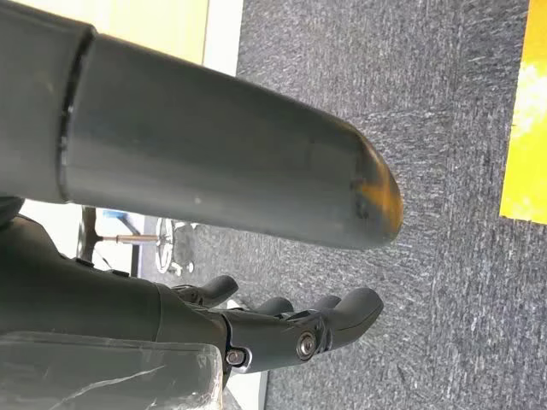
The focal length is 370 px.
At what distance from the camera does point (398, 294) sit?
68.7cm

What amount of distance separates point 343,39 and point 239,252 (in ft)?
2.439

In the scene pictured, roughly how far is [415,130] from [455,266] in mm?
249

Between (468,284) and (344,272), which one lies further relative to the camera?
(344,272)

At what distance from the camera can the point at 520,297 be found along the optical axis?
0.505 m

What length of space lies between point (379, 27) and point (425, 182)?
13.45 inches

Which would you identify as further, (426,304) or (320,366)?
(320,366)

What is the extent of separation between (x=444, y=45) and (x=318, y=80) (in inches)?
13.81

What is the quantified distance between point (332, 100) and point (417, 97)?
24.4 centimetres

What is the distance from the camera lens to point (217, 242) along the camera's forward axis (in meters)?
1.446

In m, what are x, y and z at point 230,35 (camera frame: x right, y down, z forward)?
(-0.159, -0.628, 1.364)

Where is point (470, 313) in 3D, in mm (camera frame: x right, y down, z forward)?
(306, 169, 566)

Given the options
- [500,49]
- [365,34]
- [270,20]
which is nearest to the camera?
[500,49]

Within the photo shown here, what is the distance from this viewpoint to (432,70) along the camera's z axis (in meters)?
0.639

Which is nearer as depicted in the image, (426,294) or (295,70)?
(426,294)

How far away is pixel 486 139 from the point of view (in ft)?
1.818

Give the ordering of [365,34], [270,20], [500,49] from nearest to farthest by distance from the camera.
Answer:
1. [500,49]
2. [365,34]
3. [270,20]

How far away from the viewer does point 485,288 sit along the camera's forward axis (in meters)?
0.549

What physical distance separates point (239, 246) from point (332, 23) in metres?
0.744

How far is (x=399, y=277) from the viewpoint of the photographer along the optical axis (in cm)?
68.6

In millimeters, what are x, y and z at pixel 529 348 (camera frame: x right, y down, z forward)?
(348, 196, 493)

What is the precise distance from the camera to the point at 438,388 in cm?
60.6

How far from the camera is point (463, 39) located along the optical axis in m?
0.591
